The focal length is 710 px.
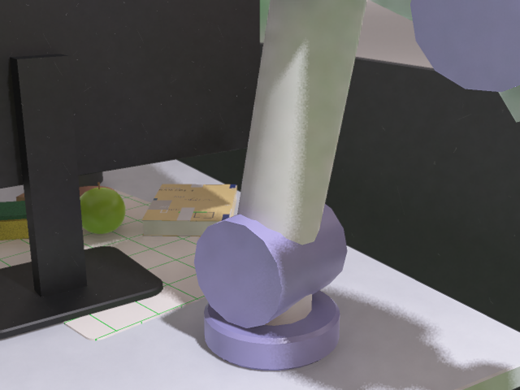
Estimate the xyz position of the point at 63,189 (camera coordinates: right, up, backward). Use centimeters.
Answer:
(-22.0, 0.6, -79.3)

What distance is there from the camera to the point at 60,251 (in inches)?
31.86

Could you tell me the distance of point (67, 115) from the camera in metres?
0.78

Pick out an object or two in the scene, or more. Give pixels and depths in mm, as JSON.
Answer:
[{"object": "book", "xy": [188, 209], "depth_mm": 1068}]

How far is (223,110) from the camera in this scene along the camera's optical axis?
3.029 ft

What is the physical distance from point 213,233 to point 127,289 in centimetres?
20.0

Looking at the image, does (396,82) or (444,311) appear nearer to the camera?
(444,311)

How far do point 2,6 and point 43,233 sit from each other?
0.25 meters

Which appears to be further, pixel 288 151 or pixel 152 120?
pixel 152 120

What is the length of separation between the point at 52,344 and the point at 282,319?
0.24m

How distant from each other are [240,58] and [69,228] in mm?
309

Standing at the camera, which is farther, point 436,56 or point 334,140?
point 334,140

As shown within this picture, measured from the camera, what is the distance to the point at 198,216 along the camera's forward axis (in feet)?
3.40

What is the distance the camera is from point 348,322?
778mm

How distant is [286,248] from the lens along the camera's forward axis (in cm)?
65.8

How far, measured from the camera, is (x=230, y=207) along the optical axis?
1.07 meters

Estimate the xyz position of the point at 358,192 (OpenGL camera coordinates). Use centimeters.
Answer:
(17.0, 0.5, -122.0)

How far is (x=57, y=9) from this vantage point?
0.77 metres
